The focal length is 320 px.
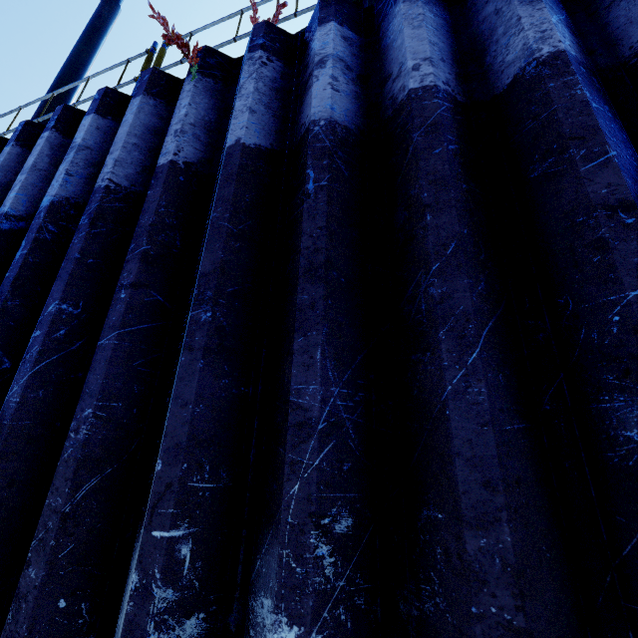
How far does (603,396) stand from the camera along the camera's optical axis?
887 mm

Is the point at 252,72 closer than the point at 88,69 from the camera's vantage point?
Yes

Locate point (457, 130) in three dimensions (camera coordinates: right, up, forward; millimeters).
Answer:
(603, 825, 1394)

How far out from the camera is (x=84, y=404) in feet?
4.50

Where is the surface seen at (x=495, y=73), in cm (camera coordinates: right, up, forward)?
(84, 116, 151)

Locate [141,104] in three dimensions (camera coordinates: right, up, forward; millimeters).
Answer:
(-1327, 1602, 2379)

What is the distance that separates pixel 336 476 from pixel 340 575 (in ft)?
0.83

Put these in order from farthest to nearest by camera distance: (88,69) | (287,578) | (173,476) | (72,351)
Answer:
1. (88,69)
2. (72,351)
3. (173,476)
4. (287,578)

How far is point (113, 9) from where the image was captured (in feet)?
21.4

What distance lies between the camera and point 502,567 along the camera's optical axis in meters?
0.75

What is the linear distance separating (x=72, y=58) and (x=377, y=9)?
653cm

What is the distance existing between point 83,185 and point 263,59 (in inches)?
61.4

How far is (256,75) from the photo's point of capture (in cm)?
200

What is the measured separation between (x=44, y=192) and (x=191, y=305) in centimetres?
217

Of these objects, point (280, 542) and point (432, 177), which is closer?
point (280, 542)

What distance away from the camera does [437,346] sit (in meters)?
1.01

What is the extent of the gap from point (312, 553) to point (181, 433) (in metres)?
0.61

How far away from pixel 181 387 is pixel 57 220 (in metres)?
1.82

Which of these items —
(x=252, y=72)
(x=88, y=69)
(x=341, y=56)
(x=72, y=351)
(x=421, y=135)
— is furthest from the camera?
(x=88, y=69)

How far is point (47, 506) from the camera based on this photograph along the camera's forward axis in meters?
1.22

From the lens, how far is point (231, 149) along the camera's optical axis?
69.5 inches

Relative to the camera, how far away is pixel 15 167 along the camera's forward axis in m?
2.81

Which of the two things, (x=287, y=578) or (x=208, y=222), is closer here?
(x=287, y=578)
